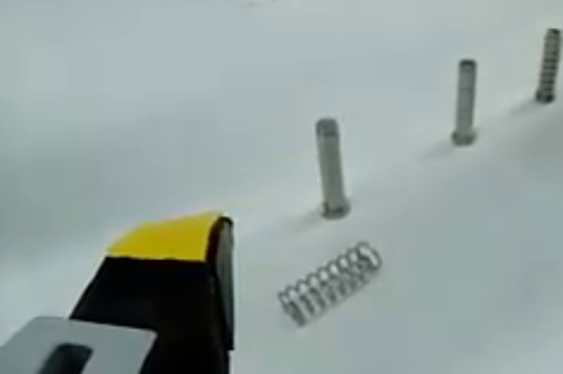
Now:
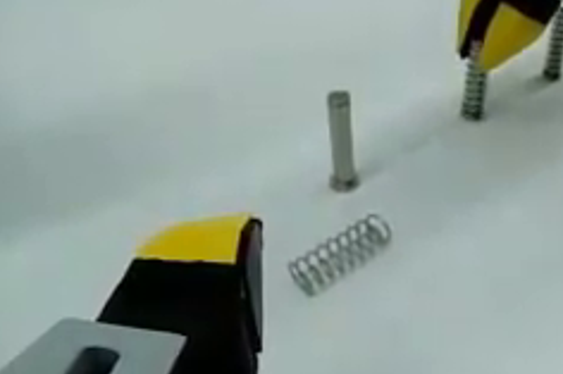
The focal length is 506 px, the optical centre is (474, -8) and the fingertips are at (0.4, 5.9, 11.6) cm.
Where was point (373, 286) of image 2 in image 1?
[365, 311]
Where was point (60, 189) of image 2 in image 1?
[50, 211]
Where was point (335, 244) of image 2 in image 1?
[325, 272]
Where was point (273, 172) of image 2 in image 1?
[262, 199]
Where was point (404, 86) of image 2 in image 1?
[397, 112]
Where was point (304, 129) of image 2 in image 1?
[293, 157]
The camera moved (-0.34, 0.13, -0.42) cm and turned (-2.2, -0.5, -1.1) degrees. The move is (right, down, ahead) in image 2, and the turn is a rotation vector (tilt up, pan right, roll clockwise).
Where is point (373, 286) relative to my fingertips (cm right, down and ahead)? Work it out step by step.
Same point in image 1: (365, 311)
Lens distortion: too large to triangulate
Estimated depth ≈ 19.6 cm
Right of the camera ≈ -4.5 cm
Down from the camera ≈ 13.2 cm
From the fingertips = (right, down, depth) - fingertips = (-4.5, 13.2, 19.6) - (0.4, 5.9, 11.6) = (-4.9, 7.3, 8.0) cm
Between the fingers? no
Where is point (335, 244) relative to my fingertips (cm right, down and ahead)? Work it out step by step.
Same point in image 1: (325, 272)
Lens distortion: too large to triangulate
Estimated depth ≈ 21.0 cm
Right of the camera ≈ -6.5 cm
Down from the camera ≈ 11.8 cm
From the fingertips = (right, down, depth) - fingertips = (-6.5, 11.8, 21.0) - (0.4, 5.9, 11.6) = (-6.9, 5.9, 9.4) cm
Between the fingers? no
